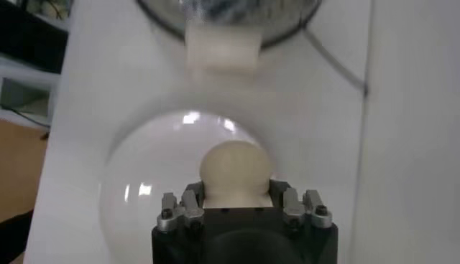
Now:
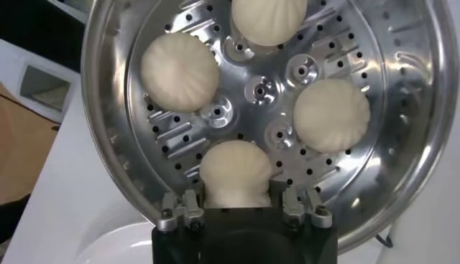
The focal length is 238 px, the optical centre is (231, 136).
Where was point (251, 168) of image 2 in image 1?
moved
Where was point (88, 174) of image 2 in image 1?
[100, 99]
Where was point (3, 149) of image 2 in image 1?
out of view
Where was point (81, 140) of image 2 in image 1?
[86, 71]
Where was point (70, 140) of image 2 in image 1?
[76, 73]
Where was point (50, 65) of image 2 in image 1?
[26, 74]
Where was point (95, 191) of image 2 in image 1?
[109, 112]
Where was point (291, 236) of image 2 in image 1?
on the gripper
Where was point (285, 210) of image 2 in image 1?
on the gripper
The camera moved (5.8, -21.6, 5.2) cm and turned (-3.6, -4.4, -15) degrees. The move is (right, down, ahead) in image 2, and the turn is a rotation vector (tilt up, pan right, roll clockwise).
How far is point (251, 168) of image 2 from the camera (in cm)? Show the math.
Same point in image 1: it moved, so can't triangulate
Estimated depth ≈ 22.3 cm
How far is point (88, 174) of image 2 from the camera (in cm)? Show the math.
Same point in image 1: (100, 99)
Lens distortion: small
With the camera's turn undone = (100, 99) rotated by (3.6, 4.4, 15) degrees = (136, 55)
Shift in y = 55 − 174 = -119 px
Pixels from centre = 55 − 136 = -81 px
Depth = (focal length × move down − pixels from centre × move ahead) ÷ shift = (238 × (-21.6) − (-81) × 5.2) ÷ (-119) = (-5140.8 − (-421.2)) ÷ (-119) = -4719.6 ÷ (-119) = 39.7 cm
